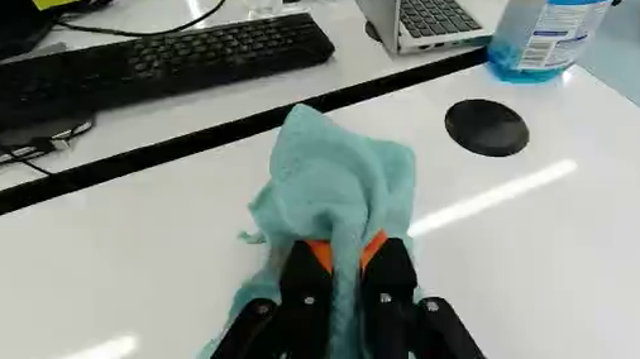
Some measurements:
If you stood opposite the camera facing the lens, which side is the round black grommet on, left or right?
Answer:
left
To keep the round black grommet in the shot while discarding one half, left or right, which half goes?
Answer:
left
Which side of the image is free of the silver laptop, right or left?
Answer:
left
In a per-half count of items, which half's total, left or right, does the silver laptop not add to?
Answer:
left
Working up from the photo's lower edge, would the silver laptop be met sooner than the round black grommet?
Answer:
no
